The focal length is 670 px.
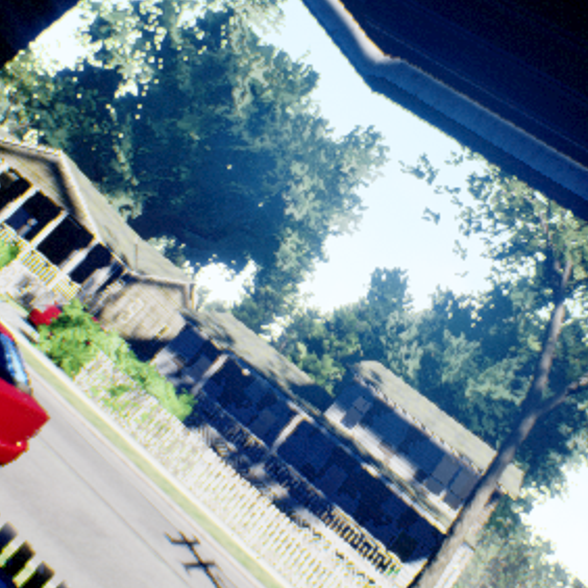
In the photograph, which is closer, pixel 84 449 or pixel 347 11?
pixel 347 11

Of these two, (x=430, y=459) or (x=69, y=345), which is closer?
(x=69, y=345)

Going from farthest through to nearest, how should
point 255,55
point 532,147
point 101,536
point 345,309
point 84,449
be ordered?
point 255,55
point 345,309
point 84,449
point 101,536
point 532,147

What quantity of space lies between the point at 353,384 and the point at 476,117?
119 feet

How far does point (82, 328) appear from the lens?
22.6m

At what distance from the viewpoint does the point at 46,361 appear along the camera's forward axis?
21.9 metres

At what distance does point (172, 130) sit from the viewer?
230 feet

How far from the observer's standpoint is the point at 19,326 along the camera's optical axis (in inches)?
991

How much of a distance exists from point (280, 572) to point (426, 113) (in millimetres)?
18375

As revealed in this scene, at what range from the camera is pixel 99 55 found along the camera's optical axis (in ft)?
238

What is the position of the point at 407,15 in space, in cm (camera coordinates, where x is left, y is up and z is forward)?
(-48, 118, 270)

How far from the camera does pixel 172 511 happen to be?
16660 millimetres

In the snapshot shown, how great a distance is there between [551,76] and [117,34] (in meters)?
75.5

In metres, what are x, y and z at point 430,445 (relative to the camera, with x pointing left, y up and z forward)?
(-7.66, -8.18, 36.71)

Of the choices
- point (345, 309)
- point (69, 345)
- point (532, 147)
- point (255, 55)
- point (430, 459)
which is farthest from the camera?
point (255, 55)

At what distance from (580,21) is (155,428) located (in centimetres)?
2043

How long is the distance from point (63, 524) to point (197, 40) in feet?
231

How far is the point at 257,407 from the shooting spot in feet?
128

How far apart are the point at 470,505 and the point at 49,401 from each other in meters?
12.3

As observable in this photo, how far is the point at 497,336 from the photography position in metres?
58.5

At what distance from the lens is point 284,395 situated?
33.8 m

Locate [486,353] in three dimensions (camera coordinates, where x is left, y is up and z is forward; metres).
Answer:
(-17.60, -5.24, 59.07)

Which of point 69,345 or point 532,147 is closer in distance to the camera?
point 532,147
